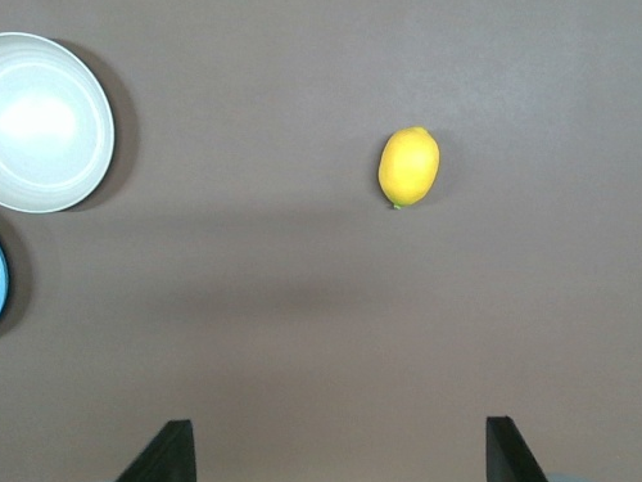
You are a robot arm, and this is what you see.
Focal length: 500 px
The approach-axis offset between the TCP and the lemon located at x=410, y=163 is 36.7 centimetres.
Laterally, the lemon located at x=410, y=163 lies away from the gripper tips by 5.2 centimetres to the right.
To line up on the lemon located at x=410, y=163, the camera view shows the gripper should go up.
